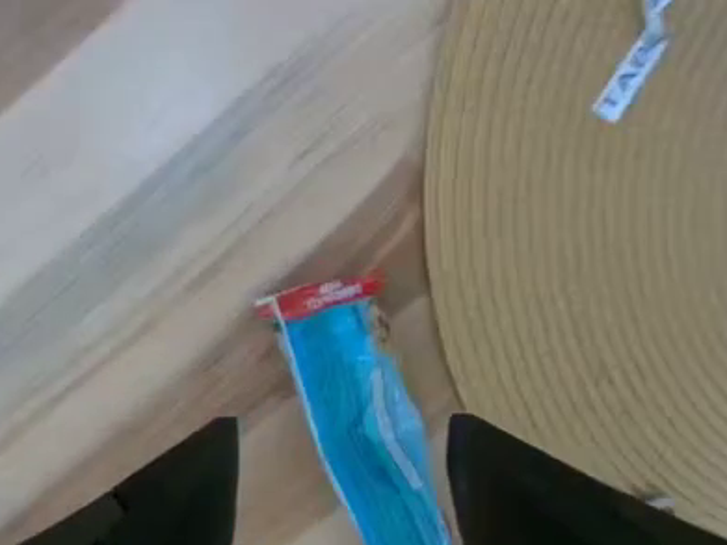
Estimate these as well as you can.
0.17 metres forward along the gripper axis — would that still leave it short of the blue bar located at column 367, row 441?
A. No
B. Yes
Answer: A
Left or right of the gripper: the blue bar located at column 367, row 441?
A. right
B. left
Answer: A
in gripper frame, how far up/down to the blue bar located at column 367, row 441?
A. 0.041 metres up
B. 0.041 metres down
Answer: B
